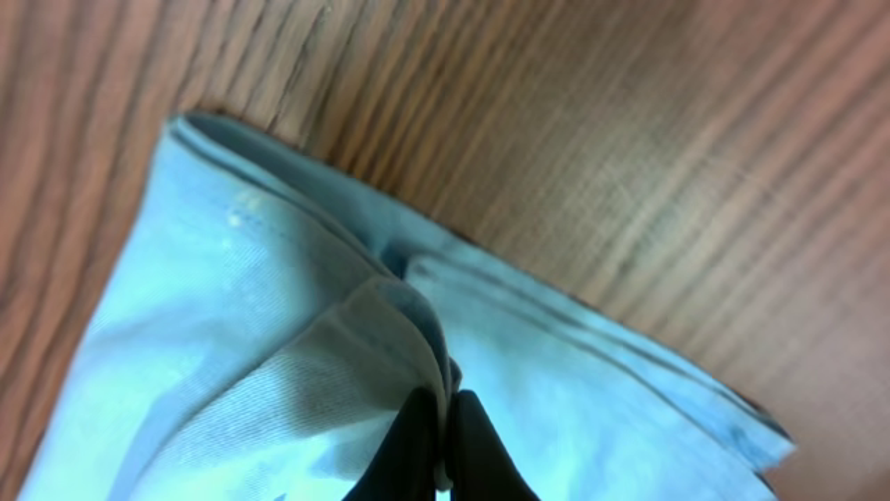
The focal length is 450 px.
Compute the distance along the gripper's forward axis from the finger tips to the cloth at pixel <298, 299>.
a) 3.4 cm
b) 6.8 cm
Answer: a) 3.4 cm
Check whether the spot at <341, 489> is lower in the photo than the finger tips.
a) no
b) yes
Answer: b) yes
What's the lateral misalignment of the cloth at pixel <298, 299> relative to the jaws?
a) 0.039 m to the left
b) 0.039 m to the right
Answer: a) 0.039 m to the left
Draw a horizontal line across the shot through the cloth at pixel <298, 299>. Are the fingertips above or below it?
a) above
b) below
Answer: b) below
